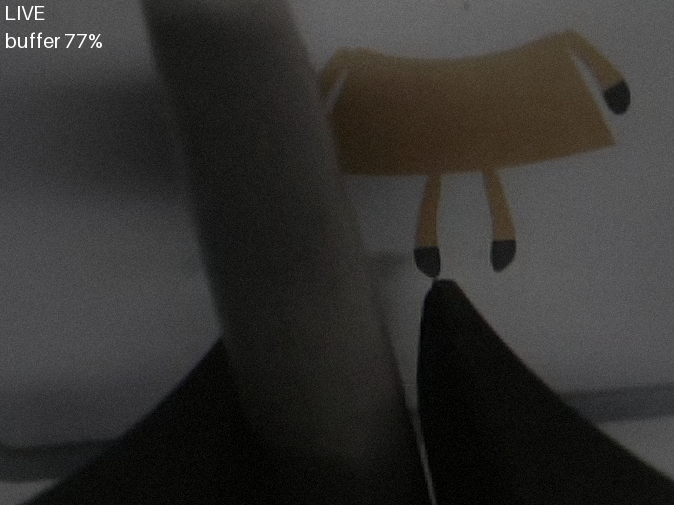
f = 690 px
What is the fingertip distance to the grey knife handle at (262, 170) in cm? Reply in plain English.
The distance separating the grey knife handle at (262, 170) from the fingertips is 5.1 cm.
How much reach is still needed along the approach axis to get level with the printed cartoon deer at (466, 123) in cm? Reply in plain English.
Measured along the approach axis, the fingertips are short of the printed cartoon deer at (466, 123) by 3.1 cm.
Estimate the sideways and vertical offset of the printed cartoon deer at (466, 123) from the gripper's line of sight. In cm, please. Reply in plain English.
Relative to where the gripper currently aims, the printed cartoon deer at (466, 123) lies 2.3 cm right and 3.1 cm up.
